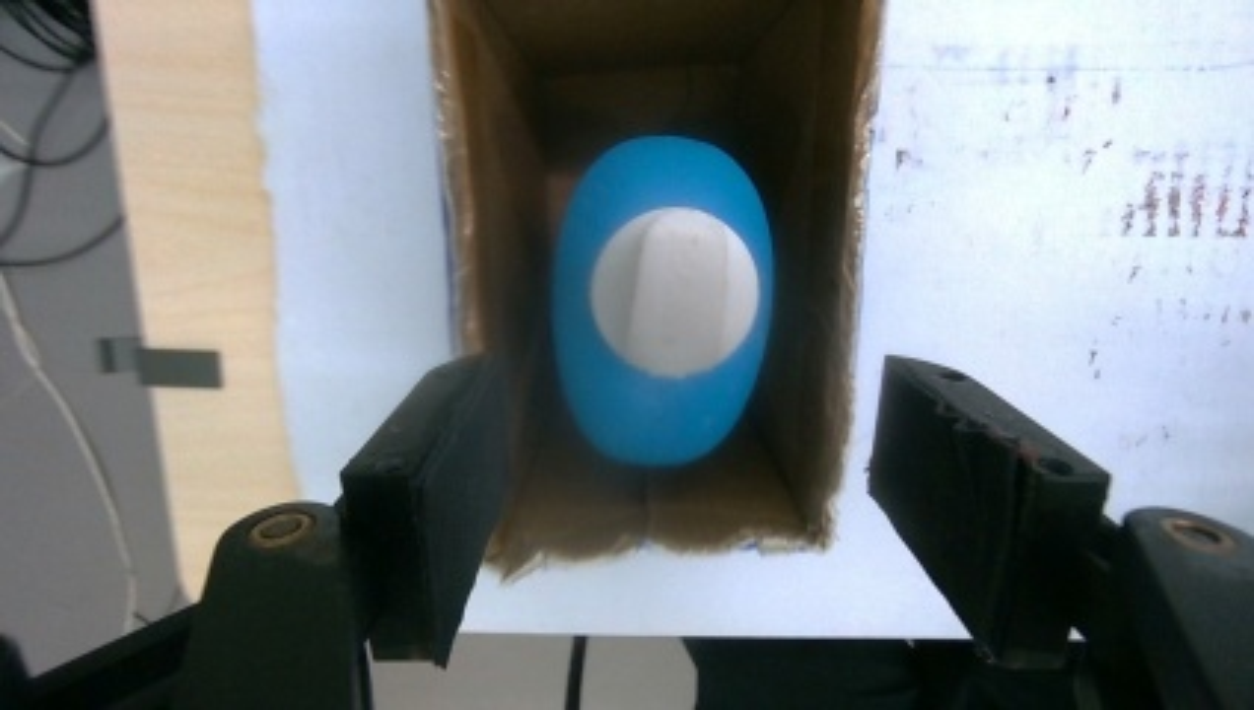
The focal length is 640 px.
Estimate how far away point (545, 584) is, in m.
0.348
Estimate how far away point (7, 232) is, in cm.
97.4
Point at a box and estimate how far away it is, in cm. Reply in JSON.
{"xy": [569, 78], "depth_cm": 29.9}
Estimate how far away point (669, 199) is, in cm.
12.8
